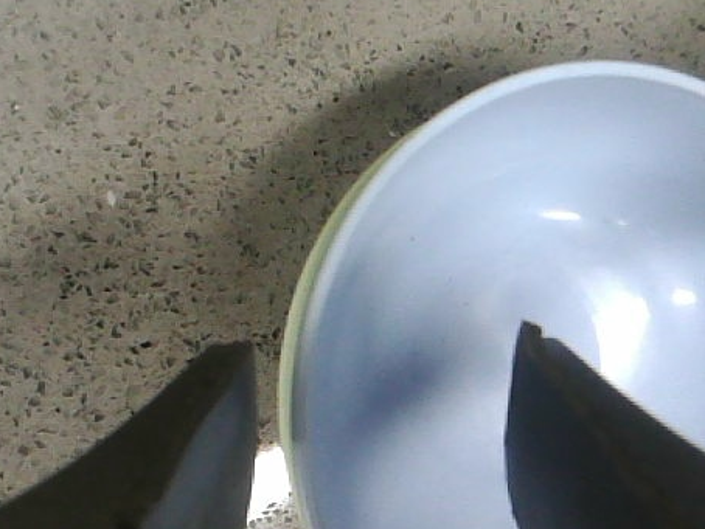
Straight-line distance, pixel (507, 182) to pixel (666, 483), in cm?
12.3 centimeters
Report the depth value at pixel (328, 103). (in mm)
212 millimeters
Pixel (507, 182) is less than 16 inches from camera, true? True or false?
true
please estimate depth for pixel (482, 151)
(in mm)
175 millimeters
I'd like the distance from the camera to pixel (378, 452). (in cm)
19.6 centimeters
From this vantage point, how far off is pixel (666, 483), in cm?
7.8 centimeters
